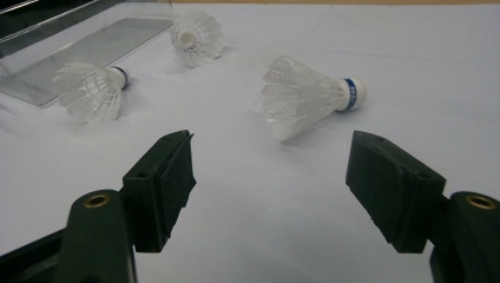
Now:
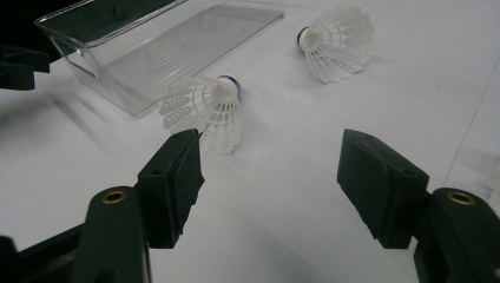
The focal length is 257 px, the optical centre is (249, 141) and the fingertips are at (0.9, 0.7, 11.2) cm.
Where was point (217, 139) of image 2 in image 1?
[108, 112]
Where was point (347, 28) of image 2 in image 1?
[206, 27]
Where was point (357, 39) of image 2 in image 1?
[214, 34]
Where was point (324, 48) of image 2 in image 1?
[197, 44]
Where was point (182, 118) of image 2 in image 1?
[76, 99]
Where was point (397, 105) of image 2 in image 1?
[236, 75]
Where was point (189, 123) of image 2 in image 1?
[84, 102]
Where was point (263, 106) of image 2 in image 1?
[147, 87]
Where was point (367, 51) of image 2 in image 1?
[221, 42]
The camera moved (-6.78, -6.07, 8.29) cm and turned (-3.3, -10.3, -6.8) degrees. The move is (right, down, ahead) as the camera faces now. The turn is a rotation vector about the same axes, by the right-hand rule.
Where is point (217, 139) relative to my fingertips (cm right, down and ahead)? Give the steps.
In image 1: (108, 112)
Lens distortion: small
Without the rotation = (108, 112) rotated by (3.3, 10.3, 6.8) degrees = (167, 87)
Disparity in y = 87 - 139 = -52 px
Pixels from centre = 87 - 141 = -54 px
Depth = (focal length * move down - pixels from centre * move ahead) / disparity = (257 * (-6.07) - (-54) * 8.29) / (-52) = (-1559.99 - (-447.66)) / (-52) = -1112.33 / (-52) = 21.4 cm
Right of the camera = (x - centre x) * depth / focal length = (217 - 249) * 21.4 / 257 = -2.7 cm
Down from the camera = (y - centre y) * depth / focal length = (139 - 141) * 21.4 / 257 = -0.2 cm
Offset = (right, down, depth) - fingertips = (-2.7, -0.2, 21.4) - (0.9, 0.7, 11.2) = (-3.6, -0.9, 10.2) cm
Between the fingers? no
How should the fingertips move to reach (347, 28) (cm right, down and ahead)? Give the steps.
In image 1: (206, 27)
Lens distortion: small
Without the rotation = (206, 27) rotated by (3.3, 10.3, 6.8) degrees = (267, 8)
Disparity in x = 267 - 347 = -80 px
Pixels from centre = 267 - 249 = 18 px
Depth = (focal length * move right - pixels from centre * move ahead) / disparity = (257 * (-6.78) - 18 * 8.29) / (-80) = (-1742.46 - 149.22) / (-80) = -1891.68 / (-80) = 23.6 cm
Right of the camera = (x - centre x) * depth / focal length = (347 - 249) * 23.6 / 257 = 9.0 cm
Down from the camera = (y - centre y) * depth / focal length = (28 - 141) * 23.6 / 257 = -10.4 cm
Offset = (right, down, depth) - fingertips = (9.0, -10.4, 23.6) - (0.9, 0.7, 11.2) = (8.1, -11.1, 12.4) cm
Between the fingers? no
